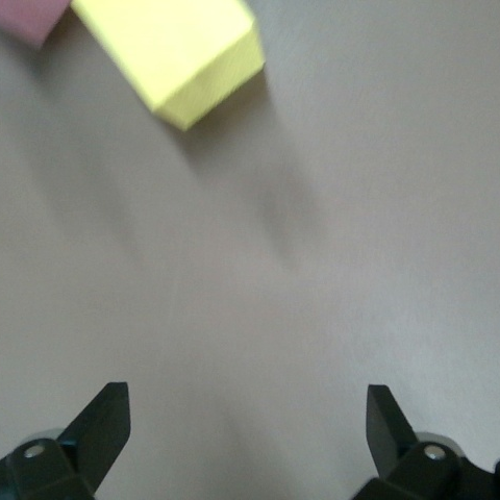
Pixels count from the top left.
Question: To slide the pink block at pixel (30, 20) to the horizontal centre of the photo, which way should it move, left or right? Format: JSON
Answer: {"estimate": "right"}

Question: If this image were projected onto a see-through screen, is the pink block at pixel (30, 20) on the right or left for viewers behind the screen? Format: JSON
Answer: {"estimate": "right"}

